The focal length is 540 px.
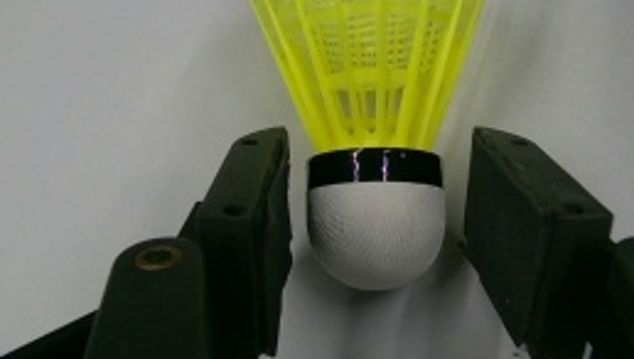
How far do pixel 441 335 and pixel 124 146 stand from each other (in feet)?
0.285

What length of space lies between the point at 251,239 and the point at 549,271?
41mm

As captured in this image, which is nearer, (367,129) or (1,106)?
(367,129)

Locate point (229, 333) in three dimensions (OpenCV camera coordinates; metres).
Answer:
(-0.012, 0.021, 0.075)

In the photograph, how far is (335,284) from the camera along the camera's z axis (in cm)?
11.0

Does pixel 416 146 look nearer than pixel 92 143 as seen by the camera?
Yes

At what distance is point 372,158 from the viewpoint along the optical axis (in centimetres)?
9.0

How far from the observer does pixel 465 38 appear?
8.9cm

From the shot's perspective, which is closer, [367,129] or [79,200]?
[367,129]

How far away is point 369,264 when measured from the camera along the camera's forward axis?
0.299ft

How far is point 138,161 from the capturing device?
0.131m

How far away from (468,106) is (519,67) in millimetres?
17

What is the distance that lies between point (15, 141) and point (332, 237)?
9.5 centimetres

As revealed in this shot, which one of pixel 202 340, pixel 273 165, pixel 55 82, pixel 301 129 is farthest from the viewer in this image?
pixel 55 82

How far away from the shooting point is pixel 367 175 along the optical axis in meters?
0.089

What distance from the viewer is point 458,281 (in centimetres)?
10.6

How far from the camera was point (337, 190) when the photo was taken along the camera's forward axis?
9.1 cm

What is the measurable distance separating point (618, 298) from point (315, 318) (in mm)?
58

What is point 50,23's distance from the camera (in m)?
0.157

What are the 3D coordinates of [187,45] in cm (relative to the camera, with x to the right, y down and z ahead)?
(-3.5, -3.6, 14.6)

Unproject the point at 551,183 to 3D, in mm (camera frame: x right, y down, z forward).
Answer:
(35, 1, 77)

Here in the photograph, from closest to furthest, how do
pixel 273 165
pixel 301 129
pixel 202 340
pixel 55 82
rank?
pixel 202 340 < pixel 273 165 < pixel 301 129 < pixel 55 82
